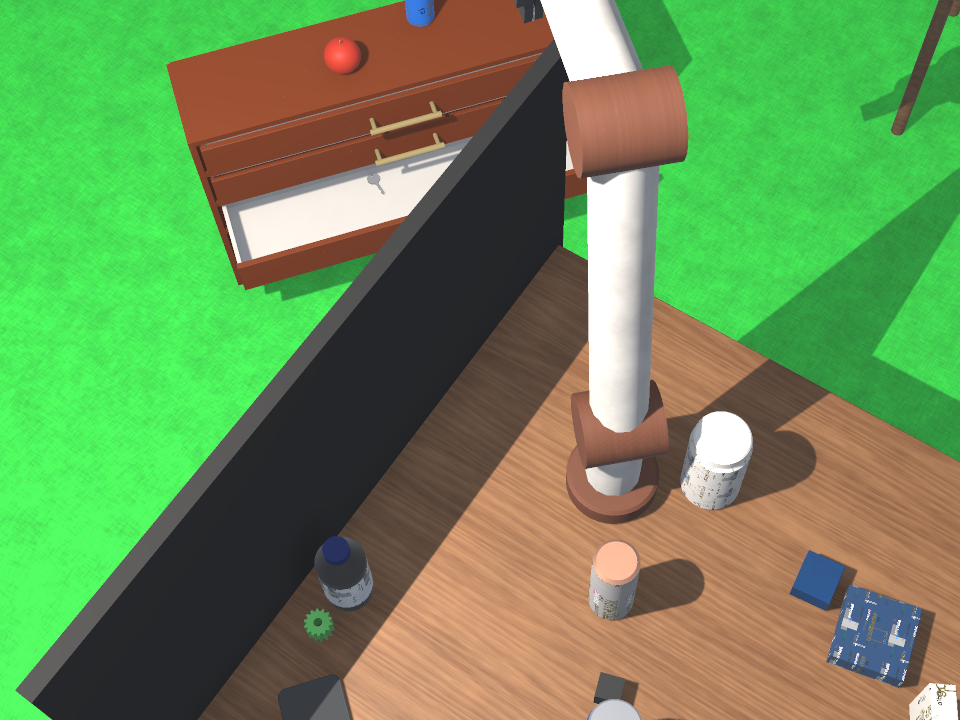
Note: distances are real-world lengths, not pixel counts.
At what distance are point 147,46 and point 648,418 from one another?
2.132 meters

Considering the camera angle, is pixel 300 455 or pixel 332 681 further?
pixel 332 681

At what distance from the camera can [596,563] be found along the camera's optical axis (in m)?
1.520

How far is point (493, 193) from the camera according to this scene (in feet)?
5.119

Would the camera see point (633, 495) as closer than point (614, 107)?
No

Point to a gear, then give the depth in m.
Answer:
(321,629), 1.609 m

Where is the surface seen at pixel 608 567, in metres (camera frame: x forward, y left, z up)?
(1.517, -0.141, -0.227)

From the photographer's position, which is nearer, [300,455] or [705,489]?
[300,455]

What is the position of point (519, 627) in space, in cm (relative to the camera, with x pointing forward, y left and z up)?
(162.7, -4.6, -31.4)

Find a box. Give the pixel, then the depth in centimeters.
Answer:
[874, 636], 157.8 centimeters

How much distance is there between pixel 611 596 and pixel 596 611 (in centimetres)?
7.6

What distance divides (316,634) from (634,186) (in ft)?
2.258

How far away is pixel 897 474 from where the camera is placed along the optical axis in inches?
67.00

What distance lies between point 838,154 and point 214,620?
2024mm

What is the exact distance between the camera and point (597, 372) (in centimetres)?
145.8

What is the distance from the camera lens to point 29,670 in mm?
2551

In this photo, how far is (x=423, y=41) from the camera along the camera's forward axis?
2.592 m

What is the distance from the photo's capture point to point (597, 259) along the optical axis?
1.324m

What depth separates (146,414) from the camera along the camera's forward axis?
9.160 ft
